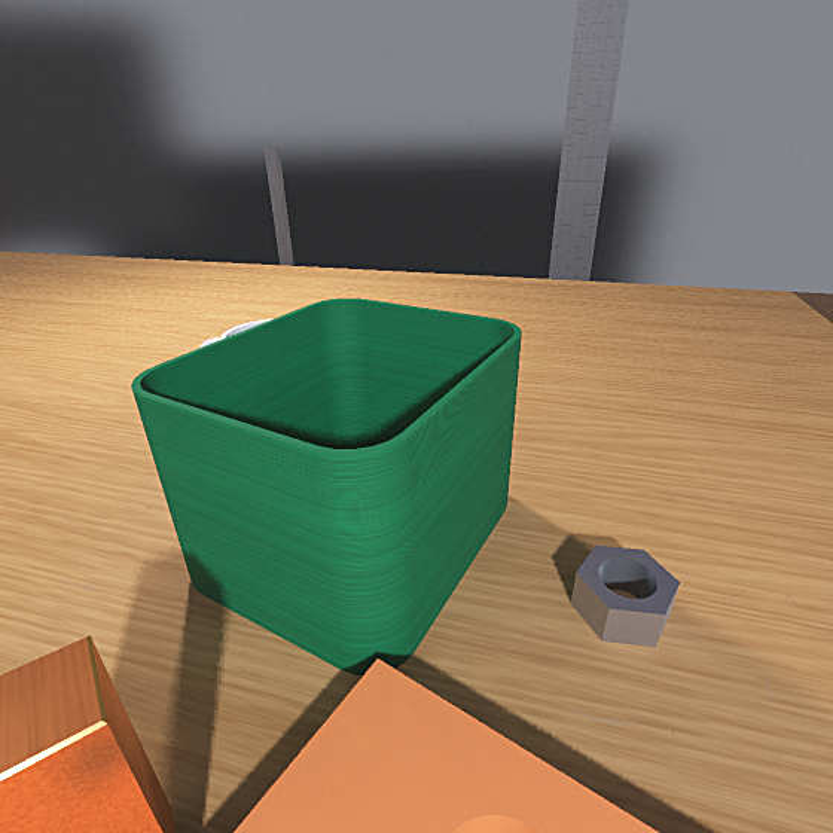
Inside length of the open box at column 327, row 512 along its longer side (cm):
14.6
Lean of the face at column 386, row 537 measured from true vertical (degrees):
0
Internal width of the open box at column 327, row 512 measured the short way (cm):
12.4
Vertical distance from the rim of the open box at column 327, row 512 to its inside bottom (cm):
10.5
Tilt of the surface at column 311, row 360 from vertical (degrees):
0
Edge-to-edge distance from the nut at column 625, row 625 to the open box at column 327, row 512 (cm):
5.2
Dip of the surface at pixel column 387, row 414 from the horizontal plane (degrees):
90
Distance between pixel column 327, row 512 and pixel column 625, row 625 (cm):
13.8
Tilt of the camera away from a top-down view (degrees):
62
